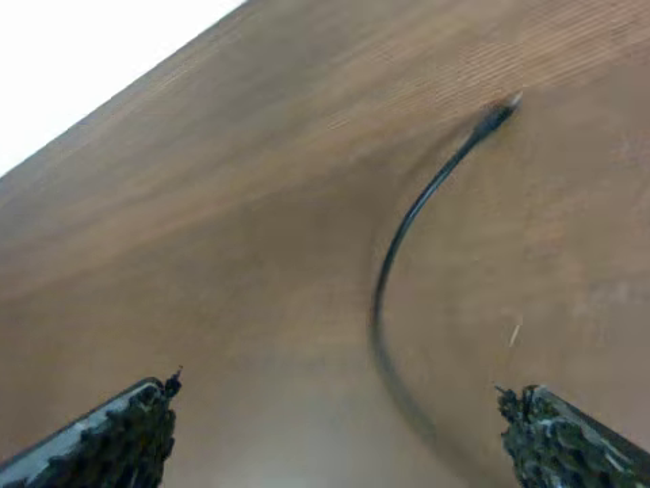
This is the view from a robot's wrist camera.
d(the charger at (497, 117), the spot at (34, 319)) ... 509 mm
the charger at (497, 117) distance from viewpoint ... 230 mm
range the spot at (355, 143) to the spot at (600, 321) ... 169 mm
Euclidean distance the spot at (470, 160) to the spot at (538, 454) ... 181 mm
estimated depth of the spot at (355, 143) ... 279 mm
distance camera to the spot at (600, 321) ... 195 mm
